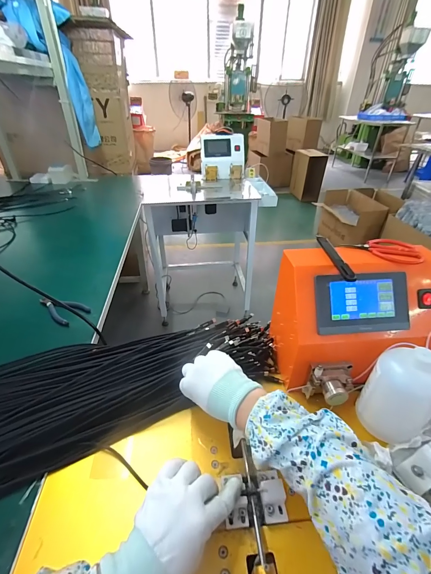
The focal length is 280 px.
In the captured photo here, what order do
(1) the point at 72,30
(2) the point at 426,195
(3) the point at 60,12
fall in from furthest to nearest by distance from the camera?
(2) the point at 426,195
(1) the point at 72,30
(3) the point at 60,12

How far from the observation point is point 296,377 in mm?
430

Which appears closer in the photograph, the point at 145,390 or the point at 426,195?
the point at 145,390

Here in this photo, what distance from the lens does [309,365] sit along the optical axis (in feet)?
1.374

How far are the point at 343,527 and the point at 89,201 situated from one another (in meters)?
1.569

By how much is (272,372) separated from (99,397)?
27.6 cm

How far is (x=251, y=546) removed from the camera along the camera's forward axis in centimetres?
30.0

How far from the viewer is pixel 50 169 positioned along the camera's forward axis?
1366 millimetres

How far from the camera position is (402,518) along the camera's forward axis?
0.212m

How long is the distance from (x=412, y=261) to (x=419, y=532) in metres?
0.339

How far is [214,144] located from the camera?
1375 millimetres

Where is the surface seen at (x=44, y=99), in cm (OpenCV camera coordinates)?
(-75.1, -82.5, 121.4)

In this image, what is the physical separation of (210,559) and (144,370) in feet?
0.779

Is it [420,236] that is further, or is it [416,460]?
[420,236]

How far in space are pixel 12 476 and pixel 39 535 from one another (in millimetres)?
97

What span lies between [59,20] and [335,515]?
1720 mm

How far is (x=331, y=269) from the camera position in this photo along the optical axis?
39.5cm

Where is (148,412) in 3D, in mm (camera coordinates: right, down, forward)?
(-98, 185, 407)

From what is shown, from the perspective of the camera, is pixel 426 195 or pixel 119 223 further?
pixel 426 195

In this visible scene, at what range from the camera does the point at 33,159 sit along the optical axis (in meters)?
1.373

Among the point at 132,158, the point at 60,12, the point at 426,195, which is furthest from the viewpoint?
the point at 426,195

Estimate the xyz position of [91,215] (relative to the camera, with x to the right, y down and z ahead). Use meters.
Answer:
(-0.664, -0.382, 1.485)

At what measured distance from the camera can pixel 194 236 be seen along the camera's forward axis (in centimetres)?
149.3
